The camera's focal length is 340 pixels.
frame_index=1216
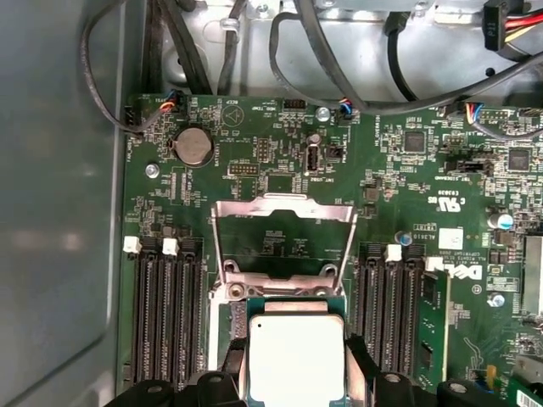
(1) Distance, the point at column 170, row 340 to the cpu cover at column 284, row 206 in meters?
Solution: It's about 0.11 m.
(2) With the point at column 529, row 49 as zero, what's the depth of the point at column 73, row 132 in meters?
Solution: I'd say -0.03 m.
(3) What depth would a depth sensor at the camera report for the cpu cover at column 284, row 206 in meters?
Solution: Roughly 0.14 m.
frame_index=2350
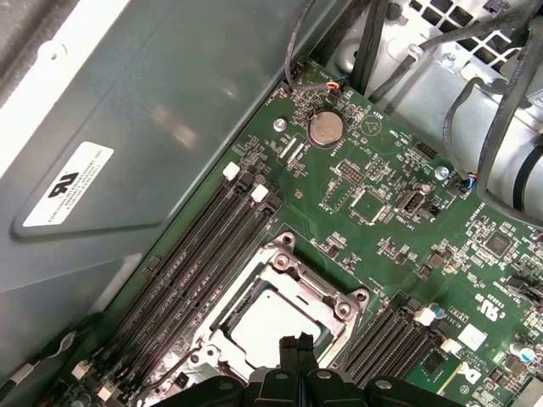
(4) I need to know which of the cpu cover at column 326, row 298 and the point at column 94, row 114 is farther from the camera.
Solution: The more distant is the cpu cover at column 326, row 298.
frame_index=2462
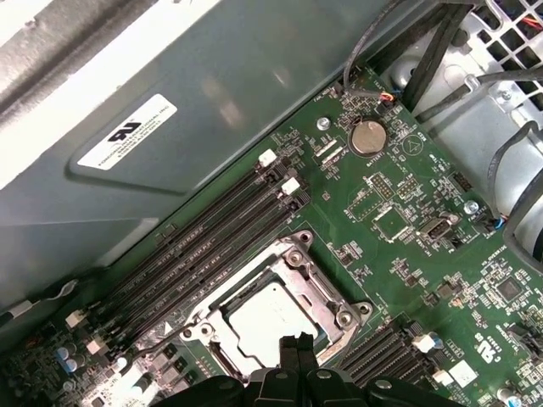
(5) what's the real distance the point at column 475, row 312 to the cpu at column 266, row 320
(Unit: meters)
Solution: Around 0.12 m, point to point.
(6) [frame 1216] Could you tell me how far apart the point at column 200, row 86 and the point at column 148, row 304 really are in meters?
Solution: Best guess: 0.13 m.
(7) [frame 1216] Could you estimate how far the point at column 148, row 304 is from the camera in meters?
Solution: 0.19 m.
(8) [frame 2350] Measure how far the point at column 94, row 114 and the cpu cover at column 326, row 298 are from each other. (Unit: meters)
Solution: Straight line: 0.16 m.
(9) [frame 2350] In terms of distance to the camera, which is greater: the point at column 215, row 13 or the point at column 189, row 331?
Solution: I think the point at column 189, row 331.
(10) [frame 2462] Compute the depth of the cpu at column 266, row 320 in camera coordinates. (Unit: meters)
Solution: 0.20 m.
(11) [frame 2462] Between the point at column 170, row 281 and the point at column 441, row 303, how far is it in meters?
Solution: Just about 0.17 m.
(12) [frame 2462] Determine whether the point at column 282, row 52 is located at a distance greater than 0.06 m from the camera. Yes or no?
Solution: yes
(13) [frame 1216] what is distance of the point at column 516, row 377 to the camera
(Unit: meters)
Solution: The depth is 0.16 m.
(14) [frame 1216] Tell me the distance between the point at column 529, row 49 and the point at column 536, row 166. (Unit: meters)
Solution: ~0.06 m
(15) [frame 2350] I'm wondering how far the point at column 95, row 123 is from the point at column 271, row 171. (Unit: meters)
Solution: Roughly 0.12 m.
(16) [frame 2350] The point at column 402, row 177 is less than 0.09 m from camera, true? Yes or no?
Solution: no
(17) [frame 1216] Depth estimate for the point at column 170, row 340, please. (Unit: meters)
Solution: Looks like 0.19 m.
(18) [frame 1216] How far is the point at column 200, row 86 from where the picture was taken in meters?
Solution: The point at column 200, row 86 sits about 0.20 m away.
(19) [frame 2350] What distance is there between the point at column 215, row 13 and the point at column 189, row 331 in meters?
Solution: Roughly 0.18 m in a straight line.
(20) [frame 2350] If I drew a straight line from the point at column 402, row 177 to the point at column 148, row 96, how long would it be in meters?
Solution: Looks like 0.15 m.
